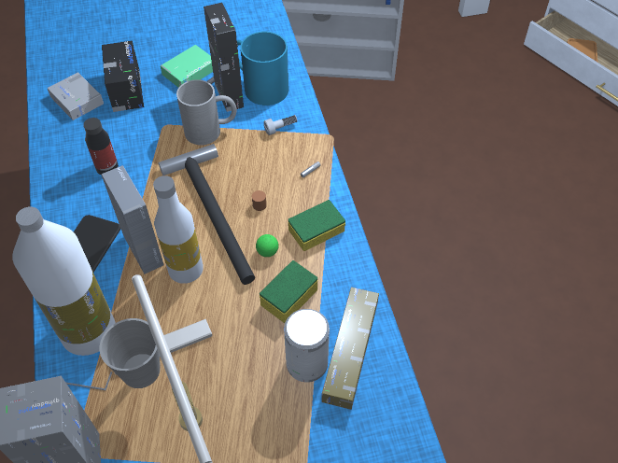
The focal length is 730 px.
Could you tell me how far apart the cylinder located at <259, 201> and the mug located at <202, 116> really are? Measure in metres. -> 0.20 m
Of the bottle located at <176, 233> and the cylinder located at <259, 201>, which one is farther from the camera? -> The cylinder
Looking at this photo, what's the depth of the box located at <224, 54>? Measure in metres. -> 1.36 m
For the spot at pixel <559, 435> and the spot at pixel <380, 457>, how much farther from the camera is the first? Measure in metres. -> 0.78 m
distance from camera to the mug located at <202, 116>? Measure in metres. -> 1.37 m
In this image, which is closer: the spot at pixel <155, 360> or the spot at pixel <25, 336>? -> The spot at pixel <155, 360>
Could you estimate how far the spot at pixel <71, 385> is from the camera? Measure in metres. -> 1.14 m
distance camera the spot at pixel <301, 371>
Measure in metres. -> 1.11 m
